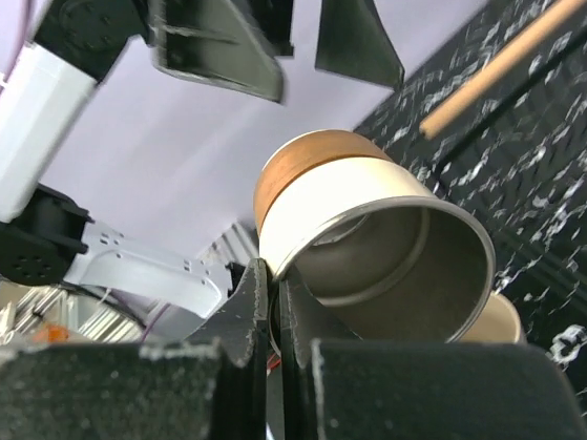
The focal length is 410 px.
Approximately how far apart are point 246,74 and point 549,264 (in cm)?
44.4

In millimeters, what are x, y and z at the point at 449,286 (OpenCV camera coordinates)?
(61, 26, 162)

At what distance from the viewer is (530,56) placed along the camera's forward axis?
68.1 centimetres

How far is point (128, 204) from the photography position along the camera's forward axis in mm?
772

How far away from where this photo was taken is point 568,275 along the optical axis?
466 mm

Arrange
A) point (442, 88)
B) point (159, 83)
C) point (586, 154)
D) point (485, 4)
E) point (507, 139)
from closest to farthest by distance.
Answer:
point (586, 154) < point (507, 139) < point (159, 83) < point (442, 88) < point (485, 4)

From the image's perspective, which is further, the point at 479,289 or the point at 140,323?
the point at 140,323

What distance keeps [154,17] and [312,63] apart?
606 mm

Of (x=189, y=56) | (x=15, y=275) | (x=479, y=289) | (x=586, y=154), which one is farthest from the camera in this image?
(x=586, y=154)

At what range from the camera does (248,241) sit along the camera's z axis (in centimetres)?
83.3

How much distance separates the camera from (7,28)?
563 millimetres

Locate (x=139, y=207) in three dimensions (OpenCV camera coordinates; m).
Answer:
(-0.299, -0.024, 0.784)

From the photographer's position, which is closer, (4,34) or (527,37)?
(527,37)

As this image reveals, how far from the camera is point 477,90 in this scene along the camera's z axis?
0.43 m

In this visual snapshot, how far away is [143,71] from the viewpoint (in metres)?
0.67

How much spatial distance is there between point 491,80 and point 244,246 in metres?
0.54

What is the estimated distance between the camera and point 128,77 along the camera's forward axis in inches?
26.12

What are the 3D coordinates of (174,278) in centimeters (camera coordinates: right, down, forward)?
(-14.2, 7.0, 48.8)

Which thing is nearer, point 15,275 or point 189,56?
point 189,56

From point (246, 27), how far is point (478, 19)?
0.79 m

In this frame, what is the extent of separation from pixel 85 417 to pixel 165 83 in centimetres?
73.7

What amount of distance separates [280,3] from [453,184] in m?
0.44

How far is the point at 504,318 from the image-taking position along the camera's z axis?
0.39m
